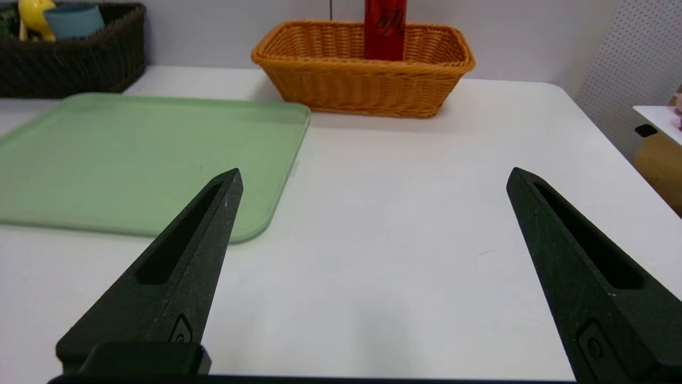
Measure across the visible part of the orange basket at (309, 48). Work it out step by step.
Actual span ≈ 25.9 cm
Edge pixels: (261, 66), (466, 72)
Span in the image = √((466 − 261)² + (72 − 66)²) = 205 px
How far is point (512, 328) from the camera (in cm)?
25.0
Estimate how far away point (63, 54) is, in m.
0.471
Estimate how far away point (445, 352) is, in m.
0.236
